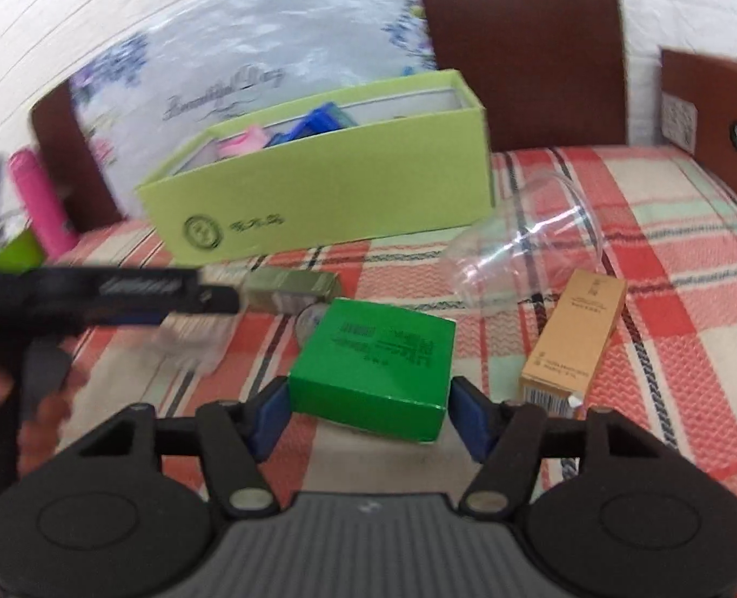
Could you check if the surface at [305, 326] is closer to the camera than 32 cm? yes
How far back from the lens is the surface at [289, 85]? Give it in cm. Seen from the camera, the surface at [289, 85] lies at a depth of 38 cm.
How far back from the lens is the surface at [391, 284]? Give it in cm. The surface at [391, 284] lies at roughly 26 cm from the camera.
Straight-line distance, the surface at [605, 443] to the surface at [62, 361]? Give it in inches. In the real scene, the surface at [605, 443] and the surface at [62, 361] are separated by 8 in, point to point.
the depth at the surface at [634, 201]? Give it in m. The surface at [634, 201] has a depth from the camera of 0.26 m.
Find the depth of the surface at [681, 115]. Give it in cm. In camera coordinates, the surface at [681, 115] has a depth of 28 cm.
